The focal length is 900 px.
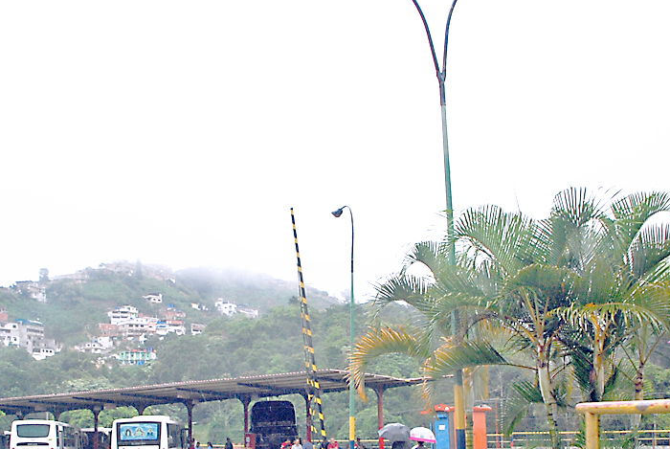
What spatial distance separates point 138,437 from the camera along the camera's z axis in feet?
107

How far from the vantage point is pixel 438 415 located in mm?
32148

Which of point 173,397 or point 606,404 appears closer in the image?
point 606,404

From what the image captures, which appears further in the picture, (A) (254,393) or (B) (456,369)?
(A) (254,393)

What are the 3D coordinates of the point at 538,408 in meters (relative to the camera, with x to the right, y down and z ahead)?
(2.78, 2.51, 12.21)

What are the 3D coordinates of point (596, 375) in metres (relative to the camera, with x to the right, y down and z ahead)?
(3.11, 1.80, 10.67)

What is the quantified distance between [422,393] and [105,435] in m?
39.7

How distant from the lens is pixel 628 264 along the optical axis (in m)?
10.9

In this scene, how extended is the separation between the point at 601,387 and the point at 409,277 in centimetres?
329

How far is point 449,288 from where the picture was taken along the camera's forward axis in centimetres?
1122

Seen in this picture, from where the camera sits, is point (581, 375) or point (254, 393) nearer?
point (581, 375)

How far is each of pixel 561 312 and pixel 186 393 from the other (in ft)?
109

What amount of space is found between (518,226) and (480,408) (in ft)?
70.3

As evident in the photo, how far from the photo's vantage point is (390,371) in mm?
72320

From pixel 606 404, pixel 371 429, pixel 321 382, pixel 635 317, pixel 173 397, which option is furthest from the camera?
pixel 371 429

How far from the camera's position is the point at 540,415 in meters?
12.4

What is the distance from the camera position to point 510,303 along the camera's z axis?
1112 centimetres

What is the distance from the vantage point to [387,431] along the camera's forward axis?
34922mm

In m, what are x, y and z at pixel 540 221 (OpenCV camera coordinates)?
(2.58, -0.03, 11.33)

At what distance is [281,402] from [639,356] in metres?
33.5

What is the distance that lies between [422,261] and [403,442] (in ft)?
46.1

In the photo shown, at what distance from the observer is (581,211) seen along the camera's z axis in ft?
36.5

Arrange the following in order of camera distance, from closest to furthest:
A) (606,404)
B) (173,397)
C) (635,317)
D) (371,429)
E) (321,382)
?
(606,404)
(635,317)
(321,382)
(173,397)
(371,429)
